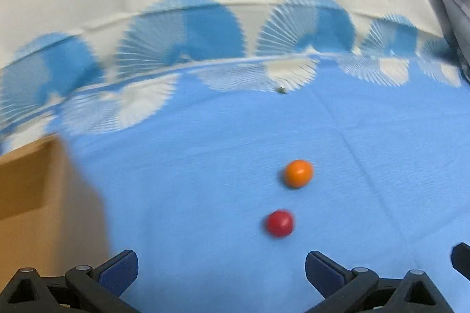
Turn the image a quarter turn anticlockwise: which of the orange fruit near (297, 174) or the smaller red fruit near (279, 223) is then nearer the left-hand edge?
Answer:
the orange fruit
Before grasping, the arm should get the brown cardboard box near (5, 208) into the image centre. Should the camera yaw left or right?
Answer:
left
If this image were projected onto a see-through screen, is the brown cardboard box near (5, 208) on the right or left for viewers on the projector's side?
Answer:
left
